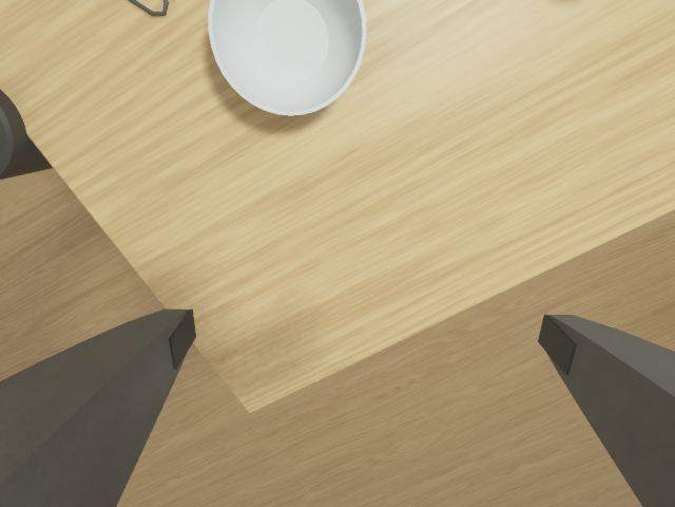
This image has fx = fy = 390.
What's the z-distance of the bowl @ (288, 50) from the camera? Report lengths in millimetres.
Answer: 317
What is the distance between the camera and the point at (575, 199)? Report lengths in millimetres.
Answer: 374
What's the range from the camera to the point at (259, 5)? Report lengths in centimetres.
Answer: 30.3
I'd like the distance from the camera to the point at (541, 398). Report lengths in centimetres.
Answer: 153.1
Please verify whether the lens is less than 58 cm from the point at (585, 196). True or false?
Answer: True
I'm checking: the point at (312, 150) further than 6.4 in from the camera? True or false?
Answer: True
